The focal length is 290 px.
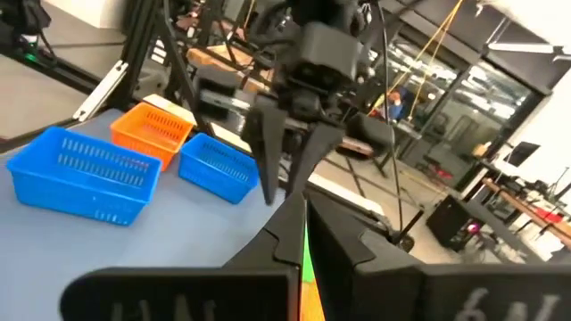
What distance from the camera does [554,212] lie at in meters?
2.698

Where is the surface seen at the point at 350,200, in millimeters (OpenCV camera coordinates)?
(178, 96, 799)

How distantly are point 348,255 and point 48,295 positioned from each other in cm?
33.3

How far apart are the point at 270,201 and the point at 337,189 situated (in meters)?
0.616

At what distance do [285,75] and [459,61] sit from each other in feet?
12.842

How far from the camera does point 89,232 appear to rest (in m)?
0.359

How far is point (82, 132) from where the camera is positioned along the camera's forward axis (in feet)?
1.708

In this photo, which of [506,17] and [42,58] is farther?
[506,17]

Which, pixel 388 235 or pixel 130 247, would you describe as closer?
pixel 130 247

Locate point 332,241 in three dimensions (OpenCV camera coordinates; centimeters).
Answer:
(1.2, 1.9, 7.4)

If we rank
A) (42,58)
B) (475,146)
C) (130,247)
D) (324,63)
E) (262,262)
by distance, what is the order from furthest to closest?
(475,146)
(42,58)
(130,247)
(324,63)
(262,262)

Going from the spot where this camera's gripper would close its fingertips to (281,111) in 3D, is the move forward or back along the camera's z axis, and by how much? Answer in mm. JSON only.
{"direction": "forward", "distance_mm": 134}

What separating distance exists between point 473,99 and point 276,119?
404.4 centimetres

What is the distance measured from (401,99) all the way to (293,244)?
153.53 inches

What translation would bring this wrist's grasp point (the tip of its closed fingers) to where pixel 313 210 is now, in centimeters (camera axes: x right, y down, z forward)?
(-0.1, -0.4, -1.7)

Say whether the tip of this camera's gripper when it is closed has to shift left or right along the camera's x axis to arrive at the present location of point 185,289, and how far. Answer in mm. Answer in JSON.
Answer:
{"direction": "left", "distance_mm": 23}

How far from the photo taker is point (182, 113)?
74.5 centimetres

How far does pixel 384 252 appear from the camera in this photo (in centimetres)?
6.6

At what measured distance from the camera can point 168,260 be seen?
14.95 inches

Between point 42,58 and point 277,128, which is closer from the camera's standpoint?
point 277,128

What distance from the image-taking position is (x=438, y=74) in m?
3.488

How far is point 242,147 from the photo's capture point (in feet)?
2.368

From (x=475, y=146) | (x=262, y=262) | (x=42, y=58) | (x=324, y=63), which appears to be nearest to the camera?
(x=262, y=262)

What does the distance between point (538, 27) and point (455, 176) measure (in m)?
1.778

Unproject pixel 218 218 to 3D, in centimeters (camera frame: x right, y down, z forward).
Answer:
(-10.6, 9.0, 50.1)

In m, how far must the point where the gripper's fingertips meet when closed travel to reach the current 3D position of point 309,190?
0.637

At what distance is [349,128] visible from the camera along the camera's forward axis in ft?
0.913
